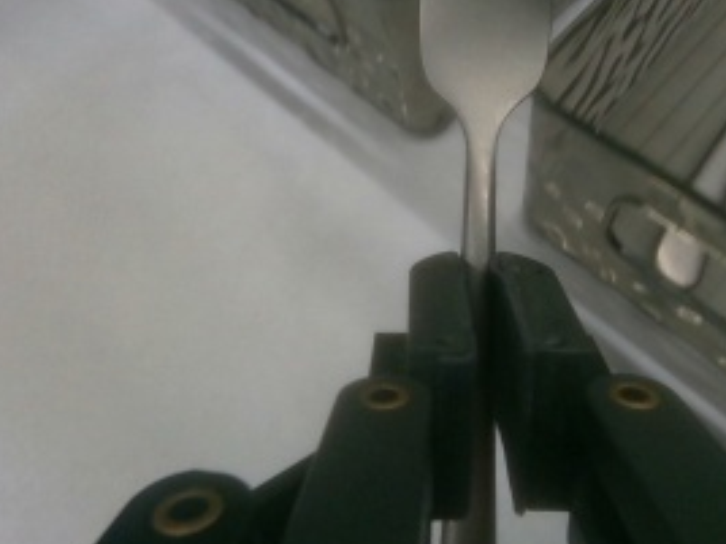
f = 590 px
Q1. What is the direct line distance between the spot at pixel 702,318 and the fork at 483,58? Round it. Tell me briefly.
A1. Best guess: 12 cm.

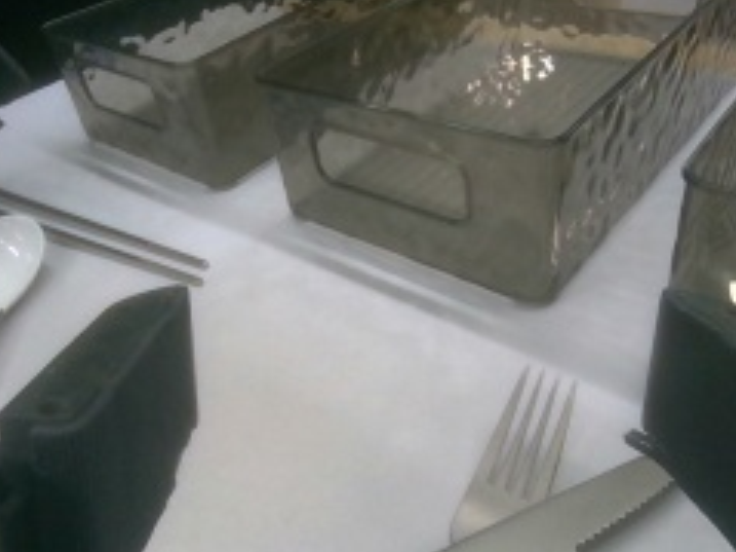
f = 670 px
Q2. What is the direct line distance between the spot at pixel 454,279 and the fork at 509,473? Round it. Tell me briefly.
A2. Best guess: 10 cm.

